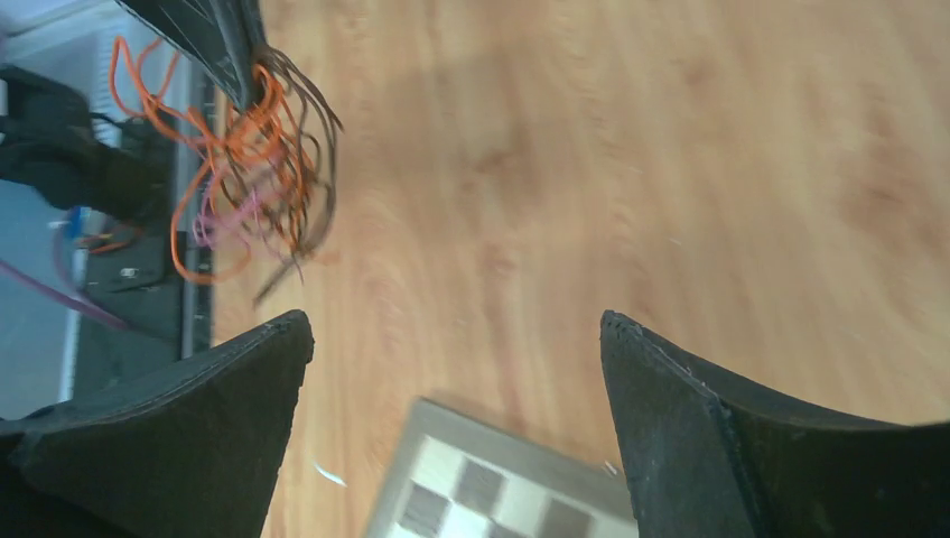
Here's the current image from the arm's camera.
For the checkerboard seen at (469,499), what's the left/right correction for the gripper?

0.6 centimetres to the right

How far must you still advance to be level with the checkerboard seen at (469,499)?

Around 0.5 centimetres

